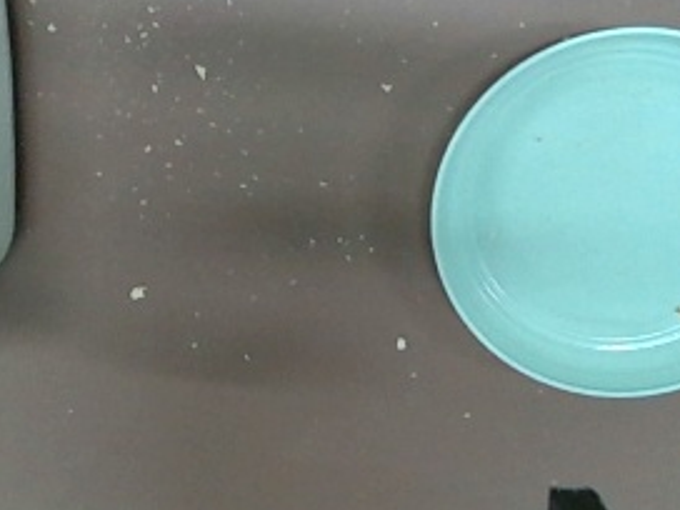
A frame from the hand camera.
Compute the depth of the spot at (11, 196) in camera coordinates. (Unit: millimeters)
515
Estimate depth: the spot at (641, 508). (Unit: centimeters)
58.3
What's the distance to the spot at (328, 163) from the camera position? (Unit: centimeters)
51.9
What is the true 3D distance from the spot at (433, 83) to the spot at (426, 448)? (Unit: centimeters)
21.6
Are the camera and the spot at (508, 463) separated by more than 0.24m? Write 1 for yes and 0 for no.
1
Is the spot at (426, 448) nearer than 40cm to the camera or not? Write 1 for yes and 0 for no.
0
